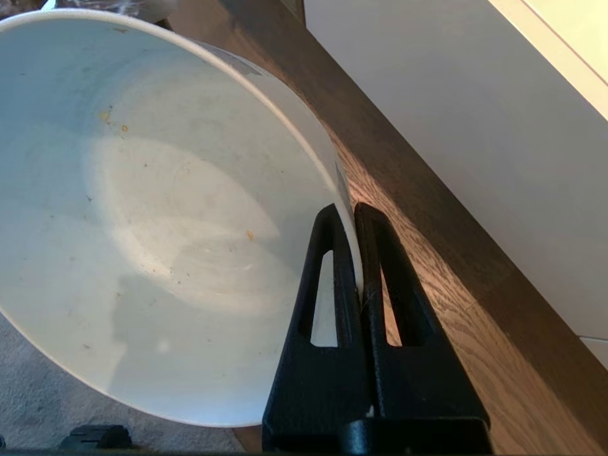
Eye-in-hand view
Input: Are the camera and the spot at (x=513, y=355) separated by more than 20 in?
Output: yes
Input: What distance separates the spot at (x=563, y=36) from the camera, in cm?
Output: 29.9 cm
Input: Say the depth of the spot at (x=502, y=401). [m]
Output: 0.638 m
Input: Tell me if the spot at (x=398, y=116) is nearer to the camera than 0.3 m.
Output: no
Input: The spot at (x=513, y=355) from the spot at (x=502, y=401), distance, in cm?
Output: 7.3 cm
